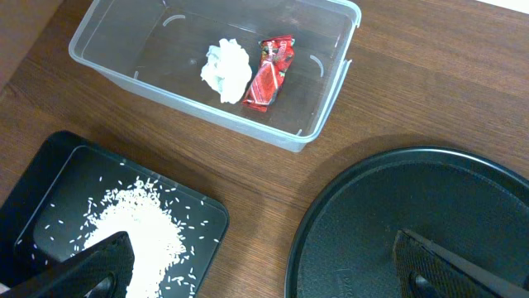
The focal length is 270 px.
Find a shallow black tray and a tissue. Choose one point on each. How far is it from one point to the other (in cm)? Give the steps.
Shallow black tray: at (438, 191), depth: about 35.1 cm
Tissue: at (226, 70), depth: about 36.9 cm
Gap across the image: about 32.5 cm
Depth gap = 36.9 - 35.1 = 1.8 cm
Straight-line distance = sqrt(gap across the image^2 + depth gap^2) = sqrt(32.5^2 + 1.8^2) = 32.5 cm
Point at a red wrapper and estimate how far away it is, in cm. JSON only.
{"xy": [276, 46], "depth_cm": 38.9}
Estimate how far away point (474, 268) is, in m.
0.065
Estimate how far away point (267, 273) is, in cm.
33.7
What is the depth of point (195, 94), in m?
0.404
